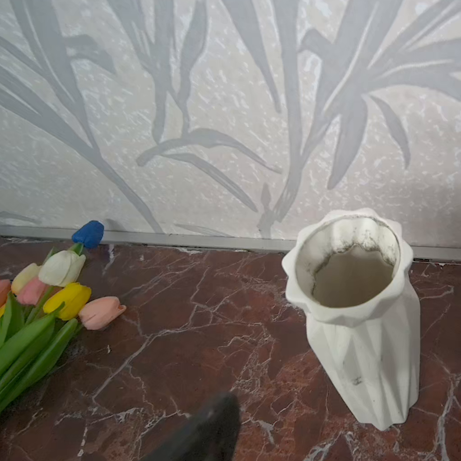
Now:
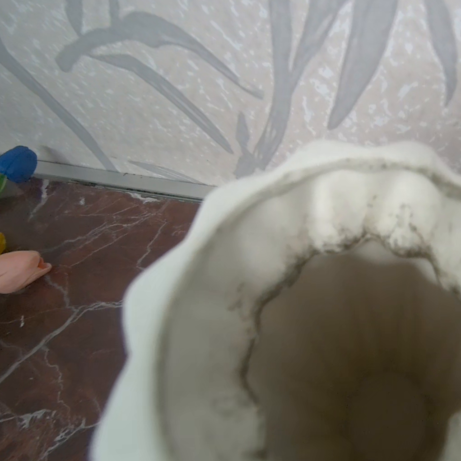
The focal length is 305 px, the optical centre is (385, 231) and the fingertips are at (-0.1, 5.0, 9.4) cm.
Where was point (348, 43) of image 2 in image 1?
[338, 138]
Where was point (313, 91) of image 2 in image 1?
[316, 166]
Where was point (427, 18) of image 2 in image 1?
[386, 122]
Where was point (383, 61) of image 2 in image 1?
[361, 146]
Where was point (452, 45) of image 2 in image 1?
[403, 135]
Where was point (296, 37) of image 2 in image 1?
[305, 136]
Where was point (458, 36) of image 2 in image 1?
[406, 130]
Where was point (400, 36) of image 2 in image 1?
[371, 131]
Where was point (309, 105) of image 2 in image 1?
[314, 175]
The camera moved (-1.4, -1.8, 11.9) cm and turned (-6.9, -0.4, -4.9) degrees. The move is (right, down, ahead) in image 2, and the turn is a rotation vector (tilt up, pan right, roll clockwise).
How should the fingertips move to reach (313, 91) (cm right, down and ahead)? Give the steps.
Match in image 1: (316, 166)
Lens distortion: small, but non-square pixels can throw off triangulation
Estimated depth ≈ 27.7 cm
Right of the camera ≈ -6.6 cm
Down from the camera ≈ -11.9 cm
From the fingertips = (right, down, depth) - fingertips = (-6.6, -11.9, 27.7) - (-0.1, 5.0, 9.4) = (-6.5, -16.9, 18.3) cm
Between the fingers? no
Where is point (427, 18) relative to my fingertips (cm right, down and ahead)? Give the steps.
Match in image 1: (386, 122)
Lens distortion: small
With the camera's turn undone = (386, 122) rotated by (6.9, 0.4, 4.9) degrees = (400, 79)
Disparity in y = 79 - 18 = 61 px
Pixels from centre = 79 - 231 = -152 px
Depth = (focal length * move down - pixels from centre * move ahead) / disparity = (305 * (-1.8) - (-152) * 11.9) / 61 = (-549 - (-1808.8)) / 61 = 1259.8 / 61 = 20.7 cm
Right of the camera ≈ 2.8 cm
Down from the camera ≈ -13.5 cm
From the fingertips = (right, down, depth) - fingertips = (2.8, -13.5, 20.7) - (-0.1, 5.0, 9.4) = (2.9, -18.5, 11.3) cm
Between the fingers? no
